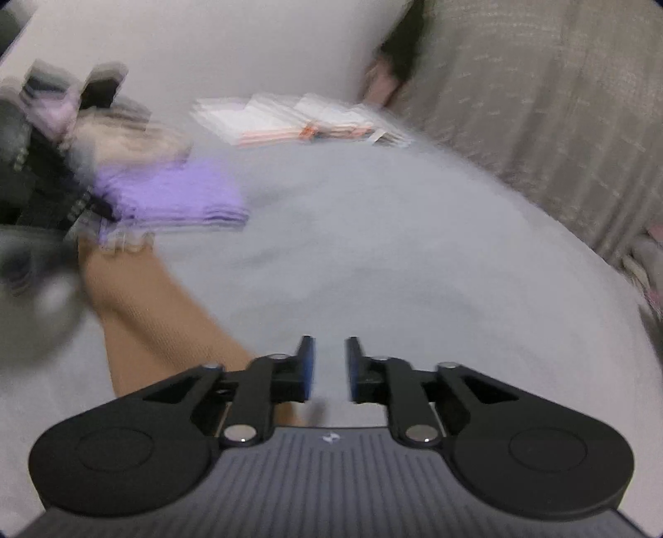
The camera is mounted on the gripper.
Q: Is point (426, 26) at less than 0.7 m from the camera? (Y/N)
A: N
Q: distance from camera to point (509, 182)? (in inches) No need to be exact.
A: The estimated depth of point (509, 182) from the camera is 72 in.
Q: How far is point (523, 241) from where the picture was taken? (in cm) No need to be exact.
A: The distance from the camera to point (523, 241) is 63 cm.
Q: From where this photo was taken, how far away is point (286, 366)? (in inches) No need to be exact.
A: The camera is separated from point (286, 366) by 4 in.
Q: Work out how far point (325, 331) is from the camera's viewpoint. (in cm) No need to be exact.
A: From the lens, point (325, 331) is about 27 cm away.
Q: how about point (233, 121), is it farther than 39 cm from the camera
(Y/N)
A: Y
